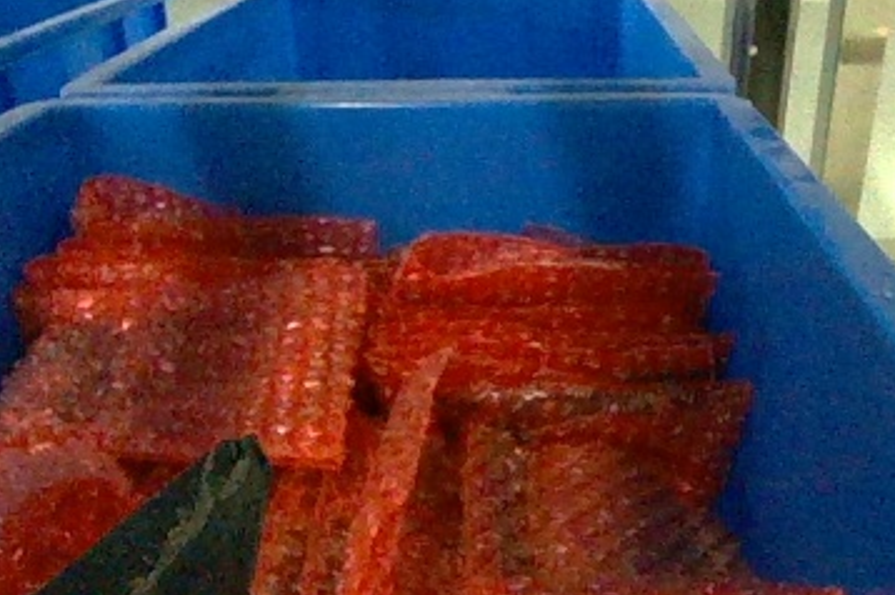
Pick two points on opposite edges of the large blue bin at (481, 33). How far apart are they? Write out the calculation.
Physical size ≈ 34.8 cm
Opposite edges: (153, 38), (693, 31)
Size in pixels = √((693 - 153)² + (38 - 31)²) = 540 px
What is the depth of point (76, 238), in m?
0.440
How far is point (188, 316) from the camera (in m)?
0.398
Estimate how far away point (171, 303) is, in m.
0.403
